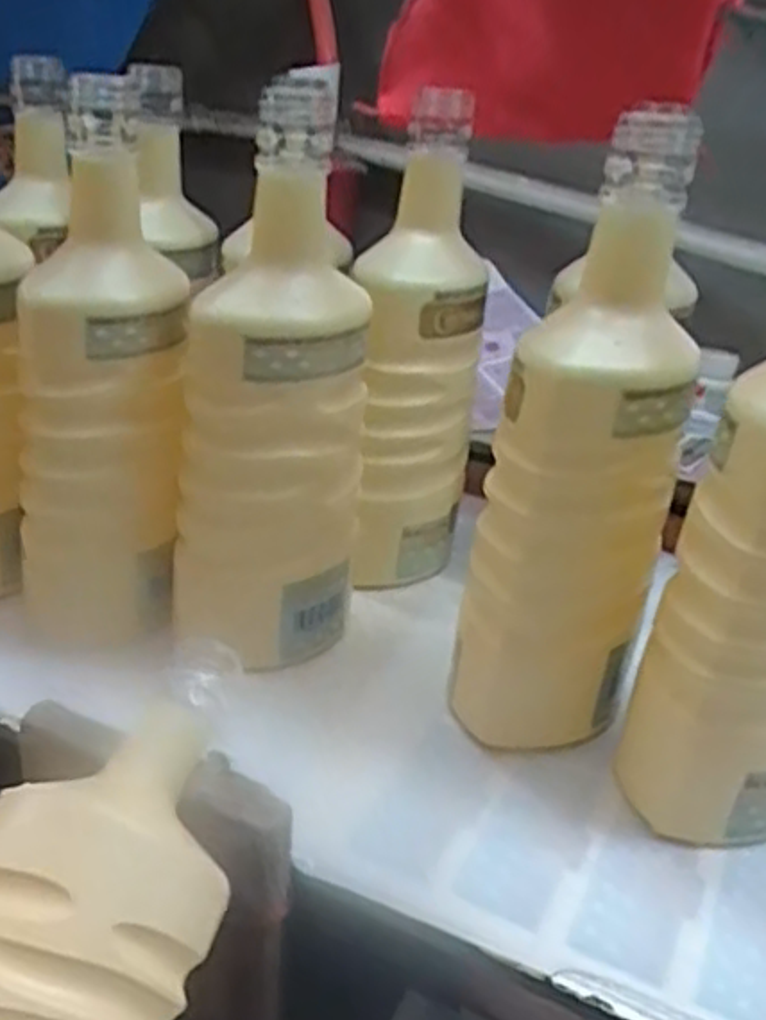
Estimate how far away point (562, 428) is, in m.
0.37
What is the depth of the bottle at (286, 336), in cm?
45.4
